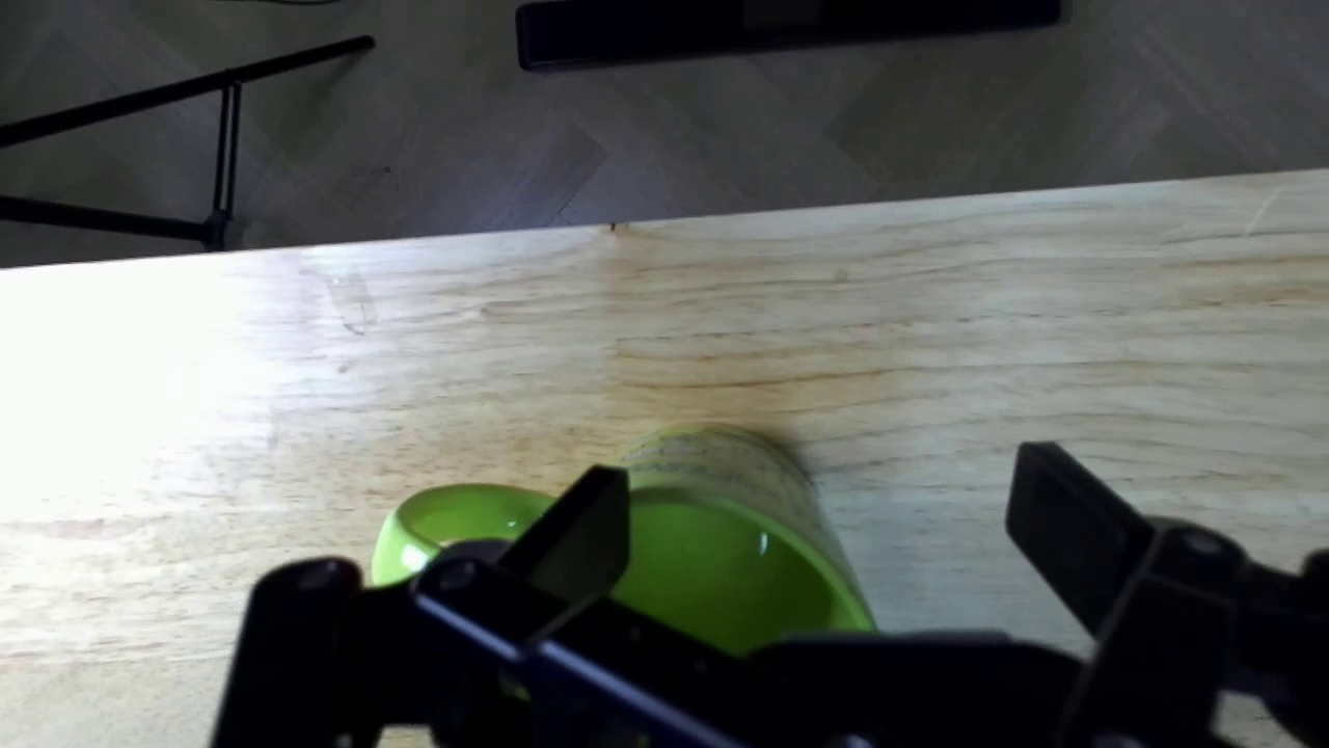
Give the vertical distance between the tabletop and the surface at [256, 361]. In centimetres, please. 0.0 cm
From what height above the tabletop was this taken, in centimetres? 23.7 cm
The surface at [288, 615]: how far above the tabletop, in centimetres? 14.9 cm
